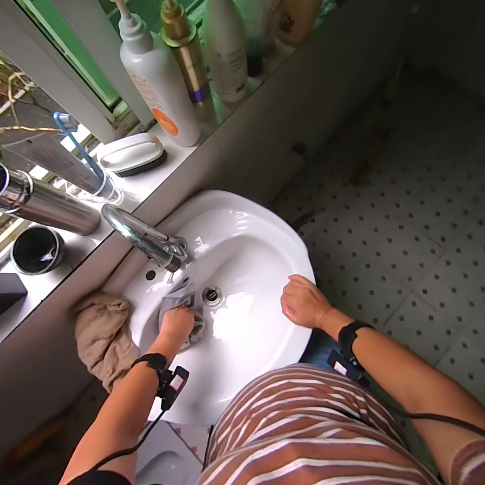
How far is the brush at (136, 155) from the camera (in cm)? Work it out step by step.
Edge pixels: (101, 166), (162, 145)
True size across the view ≈ 12.6 cm
Size in the image = √((162 − 101)² + (166 − 145)²) = 65 px
Focal length ≈ 230 px
Distance = focal length × true size / size in the image = 230 × 12.6 / 65 = 44.6 cm
